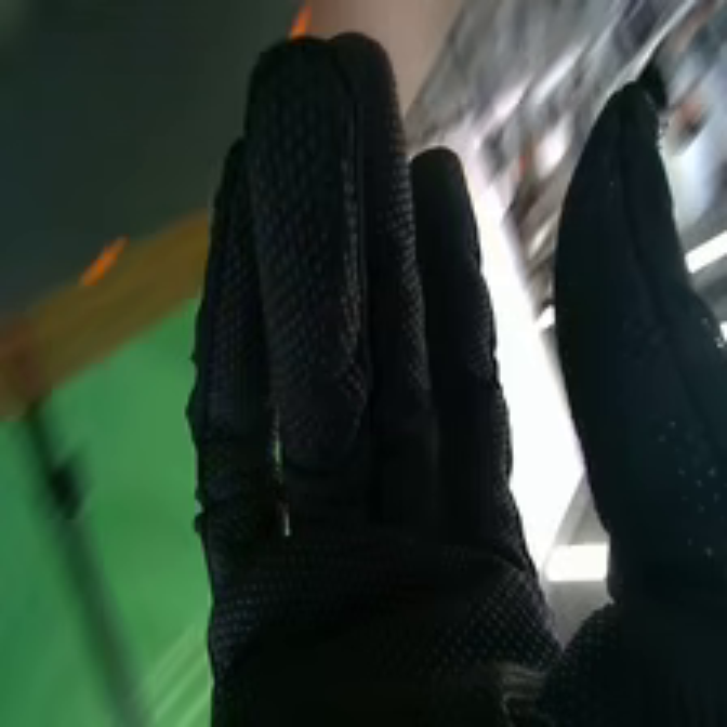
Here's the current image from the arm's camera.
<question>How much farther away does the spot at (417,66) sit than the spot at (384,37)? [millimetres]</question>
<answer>87</answer>
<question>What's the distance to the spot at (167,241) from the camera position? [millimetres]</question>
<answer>336</answer>
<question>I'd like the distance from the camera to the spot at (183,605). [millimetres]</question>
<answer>1100</answer>
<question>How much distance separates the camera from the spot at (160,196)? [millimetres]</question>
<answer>294</answer>
